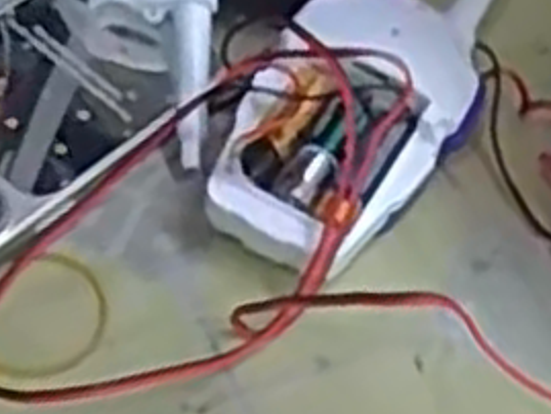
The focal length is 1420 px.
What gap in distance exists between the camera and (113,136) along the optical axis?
1.529 feet

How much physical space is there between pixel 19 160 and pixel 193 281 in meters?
0.07

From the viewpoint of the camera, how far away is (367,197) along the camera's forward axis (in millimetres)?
438

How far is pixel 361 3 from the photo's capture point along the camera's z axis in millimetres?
474

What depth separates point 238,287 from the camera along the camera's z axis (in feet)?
1.45

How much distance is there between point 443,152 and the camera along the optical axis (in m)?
0.46

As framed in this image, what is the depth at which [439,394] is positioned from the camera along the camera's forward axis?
0.42 metres

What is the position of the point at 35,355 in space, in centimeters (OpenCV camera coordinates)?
(-7.1, 4.4, 41.9)

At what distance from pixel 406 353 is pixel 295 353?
0.109 ft

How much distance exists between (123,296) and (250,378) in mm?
50

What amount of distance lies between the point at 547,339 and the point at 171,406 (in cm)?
11.9

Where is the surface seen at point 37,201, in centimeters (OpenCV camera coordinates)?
(-7.4, -0.2, 44.3)

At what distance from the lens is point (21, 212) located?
0.44 metres

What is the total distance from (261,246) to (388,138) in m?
0.05

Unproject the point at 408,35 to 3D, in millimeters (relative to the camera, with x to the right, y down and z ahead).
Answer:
(44, -57, 469)

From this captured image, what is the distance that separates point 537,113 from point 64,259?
0.17 meters

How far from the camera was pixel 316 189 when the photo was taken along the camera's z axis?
444mm

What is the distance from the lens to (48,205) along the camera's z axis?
44.6 centimetres
